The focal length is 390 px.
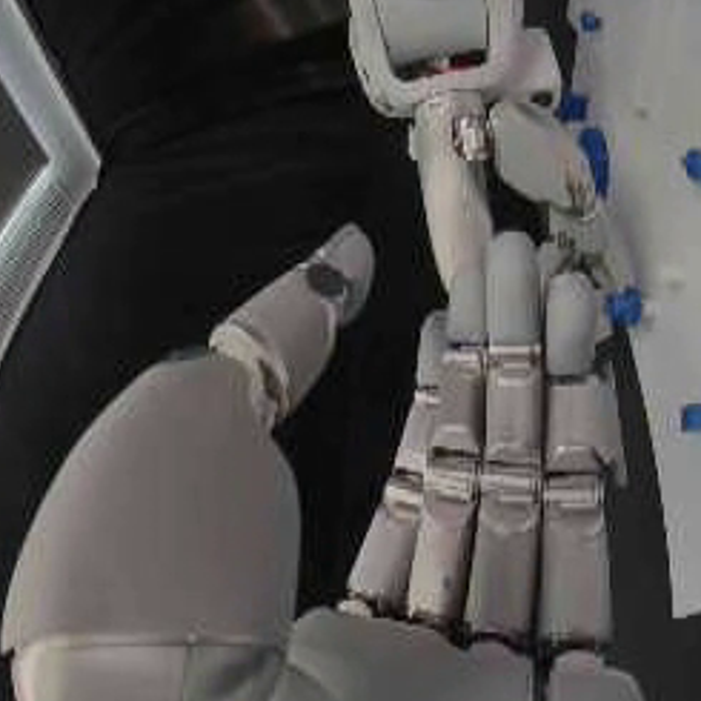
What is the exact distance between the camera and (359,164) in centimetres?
106.9

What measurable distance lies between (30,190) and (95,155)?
1.154 feet

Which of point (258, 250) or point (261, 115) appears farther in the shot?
point (261, 115)

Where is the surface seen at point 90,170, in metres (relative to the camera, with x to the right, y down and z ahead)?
(-1.125, -0.659, 1.409)

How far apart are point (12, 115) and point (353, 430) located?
1.59m

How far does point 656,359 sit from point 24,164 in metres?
1.82

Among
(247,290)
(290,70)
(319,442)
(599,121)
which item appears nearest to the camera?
(599,121)

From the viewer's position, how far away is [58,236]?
1296 mm

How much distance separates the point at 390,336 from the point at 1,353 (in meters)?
1.39

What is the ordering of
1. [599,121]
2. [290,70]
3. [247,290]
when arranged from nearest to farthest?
[599,121] < [247,290] < [290,70]

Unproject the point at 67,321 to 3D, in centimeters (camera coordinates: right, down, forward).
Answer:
(-93.5, -9.4, 107.6)

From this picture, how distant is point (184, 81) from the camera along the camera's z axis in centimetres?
124.2

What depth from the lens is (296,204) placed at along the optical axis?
1.04 m

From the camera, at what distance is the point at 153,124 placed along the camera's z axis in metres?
1.37

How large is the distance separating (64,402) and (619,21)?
4.176ft

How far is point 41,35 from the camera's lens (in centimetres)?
108.5

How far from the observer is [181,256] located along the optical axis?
3.485 ft

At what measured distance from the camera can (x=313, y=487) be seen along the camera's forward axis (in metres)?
0.68

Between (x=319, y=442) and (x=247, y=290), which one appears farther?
(x=247, y=290)

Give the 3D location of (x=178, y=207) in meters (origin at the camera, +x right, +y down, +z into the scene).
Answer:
(-0.561, -0.388, 1.179)

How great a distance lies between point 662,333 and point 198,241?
3.634 feet

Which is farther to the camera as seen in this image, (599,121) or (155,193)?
(155,193)

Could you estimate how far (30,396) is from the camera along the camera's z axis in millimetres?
970
